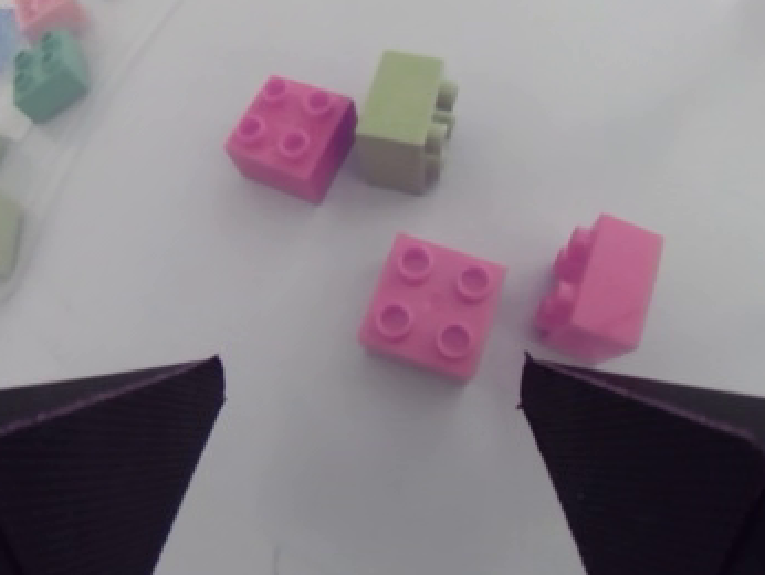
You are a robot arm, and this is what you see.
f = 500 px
Input: The lime brick near column 407, row 118: how wide?
Output: 25 mm.
Input: what depth is the lime brick near column 407, row 118 at
Output: 134 mm.
Input: Length of the lime brick near column 407, row 118 (longest side)?
Output: 40 mm.
